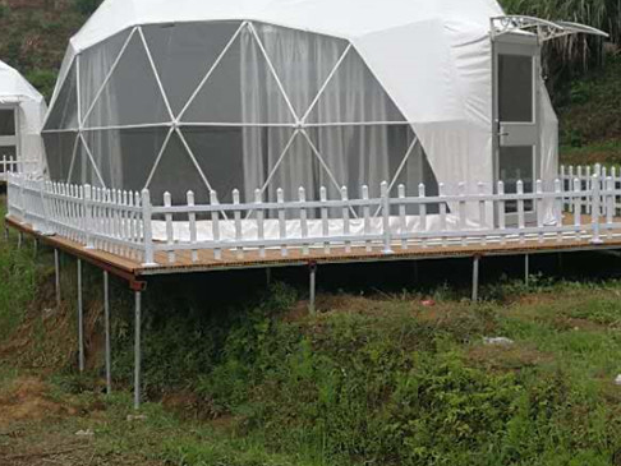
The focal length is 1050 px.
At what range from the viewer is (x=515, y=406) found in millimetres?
7145

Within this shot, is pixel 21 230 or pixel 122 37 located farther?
pixel 21 230

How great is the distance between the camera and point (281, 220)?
10275 millimetres

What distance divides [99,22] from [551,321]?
26.3ft

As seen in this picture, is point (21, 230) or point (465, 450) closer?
point (465, 450)

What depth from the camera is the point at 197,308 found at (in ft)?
36.1

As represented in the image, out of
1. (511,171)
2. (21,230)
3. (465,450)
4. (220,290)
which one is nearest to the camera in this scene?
(465,450)

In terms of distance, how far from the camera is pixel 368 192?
1198 centimetres

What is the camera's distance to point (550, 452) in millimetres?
6677

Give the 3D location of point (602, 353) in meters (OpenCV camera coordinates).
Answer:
(2.26, 0.93, 8.14)

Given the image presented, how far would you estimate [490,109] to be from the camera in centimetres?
1251

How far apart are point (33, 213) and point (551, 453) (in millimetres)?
9545

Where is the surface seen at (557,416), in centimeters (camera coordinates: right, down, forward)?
(162, 120, 689)

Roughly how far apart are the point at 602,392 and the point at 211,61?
6947mm

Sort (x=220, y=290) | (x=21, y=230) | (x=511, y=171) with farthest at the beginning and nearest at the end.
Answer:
(x=21, y=230) > (x=511, y=171) > (x=220, y=290)

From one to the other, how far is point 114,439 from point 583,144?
1128 centimetres

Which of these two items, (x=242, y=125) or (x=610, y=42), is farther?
(x=610, y=42)

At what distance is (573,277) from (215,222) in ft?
13.5

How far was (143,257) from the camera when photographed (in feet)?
32.9

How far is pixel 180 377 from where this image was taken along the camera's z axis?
35.4 feet

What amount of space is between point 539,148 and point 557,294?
3.30 m

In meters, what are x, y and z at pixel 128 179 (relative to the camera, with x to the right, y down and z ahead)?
(-2.24, -0.67, 12.94)

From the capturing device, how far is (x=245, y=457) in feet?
26.3
